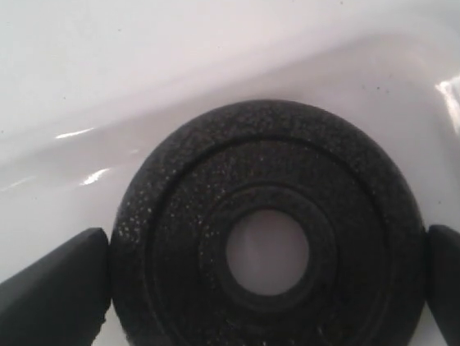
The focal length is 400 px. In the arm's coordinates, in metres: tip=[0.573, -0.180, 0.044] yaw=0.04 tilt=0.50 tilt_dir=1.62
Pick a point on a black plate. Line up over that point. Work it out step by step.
Black plate: at (266, 240)
Going straight down, the gripper lands at: (267, 251)
Gap right in the image ≈ 0.000 m
Gap up in the image ≈ 0.003 m
Image right, in the arm's axes = (cos(yaw), sin(yaw)) = (cos(0.04), sin(0.04)) = (0.999, 0.040)
Image up, in the arm's axes = (-sin(yaw), cos(yaw)) = (-0.040, 0.999)
Move = gap right * image right + gap up * image up = 0.000 * (0.999, 0.040) + 0.003 * (-0.040, 0.999) = (0.000, 0.003) m
Target = tip + move = (0.573, -0.180) + (0.000, 0.003) = (0.573, -0.177) m
Distance to move = sqrt(0.000^2 + 0.003^2) = 0.003 m
Already lined up (within 0.02 m)? 0.003 < 0.02, so yes
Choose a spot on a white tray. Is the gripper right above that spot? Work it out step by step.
White tray: at (385, 76)
Going straight down, the gripper lands at: (267, 251)
Gap right in the image ≈ 0.041 m
Gap up in the image ≈ 0.058 m
Image right, in the arm's axes = (cos(yaw), sin(yaw)) = (cos(0.04), sin(0.04)) = (0.999, 0.040)
Image up, in the arm's axes = (-sin(yaw), cos(yaw)) = (-0.040, 0.999)
Move = gap right * image right + gap up * image up = 0.041 * (0.999, 0.040) + 0.058 * (-0.040, 0.999) = (0.039, 0.060) m
Target = tip + move = (0.573, -0.180) + (0.039, 0.060) = (0.612, -0.120) m
Distance to move = sqrt(0.039^2 + 0.060^2) = 0.072 m
Lined up (within 0.02 m)? 0.072 >= 0.02, so no
